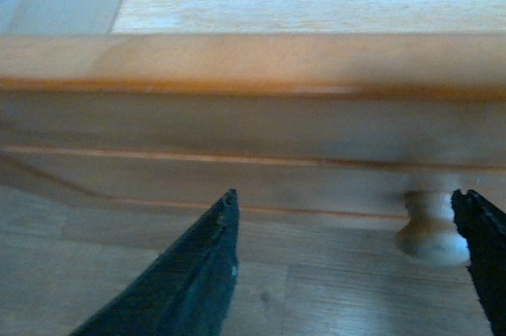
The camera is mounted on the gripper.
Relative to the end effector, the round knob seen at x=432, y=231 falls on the right.
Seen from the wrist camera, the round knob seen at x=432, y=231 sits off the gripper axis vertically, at 13 millimeters down.
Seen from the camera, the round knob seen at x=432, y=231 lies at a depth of 108 millimeters.
